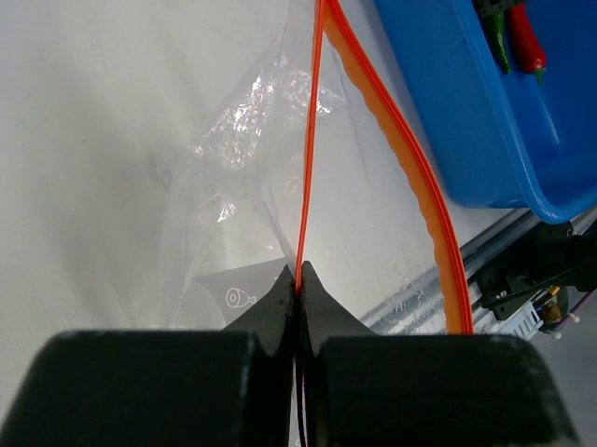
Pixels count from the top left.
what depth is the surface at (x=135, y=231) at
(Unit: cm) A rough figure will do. Around 32cm.
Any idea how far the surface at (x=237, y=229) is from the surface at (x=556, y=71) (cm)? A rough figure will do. Around 52cm.
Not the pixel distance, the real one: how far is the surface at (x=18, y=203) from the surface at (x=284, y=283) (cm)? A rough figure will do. Around 28cm.
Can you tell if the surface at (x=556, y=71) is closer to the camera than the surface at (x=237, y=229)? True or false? False.
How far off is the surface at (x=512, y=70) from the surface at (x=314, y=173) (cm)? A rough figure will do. Around 37cm.
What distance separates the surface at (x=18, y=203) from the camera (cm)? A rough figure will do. Around 28cm.
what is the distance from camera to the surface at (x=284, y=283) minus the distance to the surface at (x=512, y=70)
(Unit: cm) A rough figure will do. Around -41cm.
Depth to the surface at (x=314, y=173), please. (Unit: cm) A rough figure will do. Around 39cm.
